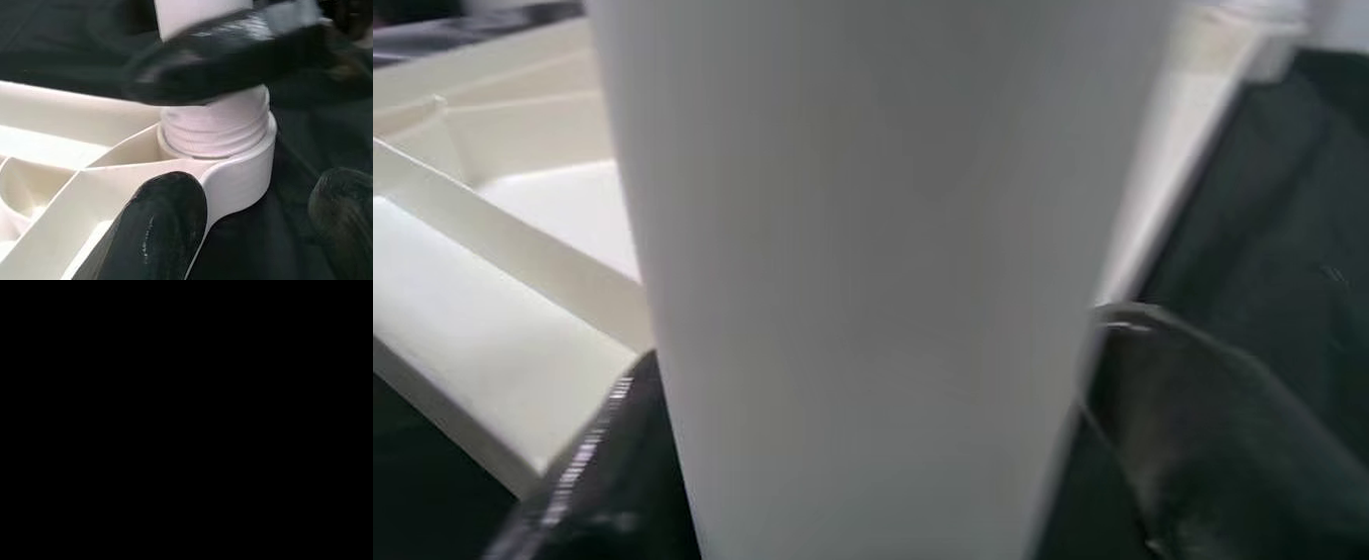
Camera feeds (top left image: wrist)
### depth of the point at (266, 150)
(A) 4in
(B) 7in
(B) 7in

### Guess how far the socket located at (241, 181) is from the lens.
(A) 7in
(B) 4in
(A) 7in

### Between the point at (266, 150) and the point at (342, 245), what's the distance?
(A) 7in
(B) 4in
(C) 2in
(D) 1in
(B) 4in

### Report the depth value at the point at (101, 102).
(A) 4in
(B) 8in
(B) 8in

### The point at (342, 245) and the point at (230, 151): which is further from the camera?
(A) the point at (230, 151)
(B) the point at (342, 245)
(A) the point at (230, 151)

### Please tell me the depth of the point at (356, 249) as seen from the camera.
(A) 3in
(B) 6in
(A) 3in

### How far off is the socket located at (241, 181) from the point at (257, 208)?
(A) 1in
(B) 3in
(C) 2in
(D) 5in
(A) 1in

